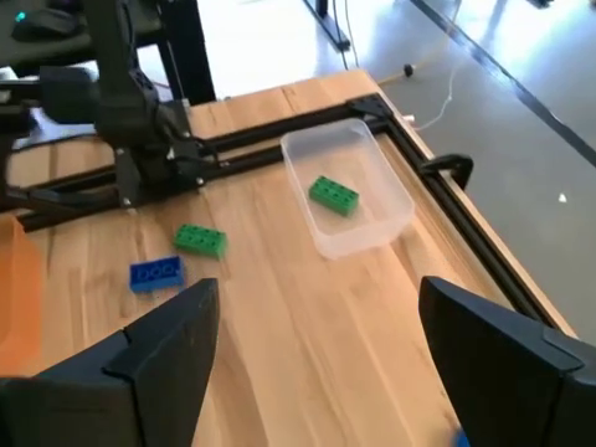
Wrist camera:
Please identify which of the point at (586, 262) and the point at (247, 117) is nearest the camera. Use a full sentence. Of the point at (586, 262) and the point at (247, 117), nearest the camera position is the point at (247, 117).
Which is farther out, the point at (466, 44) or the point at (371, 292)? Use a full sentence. Seen from the camera, of the point at (466, 44) and the point at (371, 292) the further one is the point at (466, 44).
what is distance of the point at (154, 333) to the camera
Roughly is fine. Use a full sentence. The depth of the point at (154, 333) is 3 in.
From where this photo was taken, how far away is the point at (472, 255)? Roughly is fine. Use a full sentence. From where the picture was taken, the point at (472, 255) is about 21 in away.
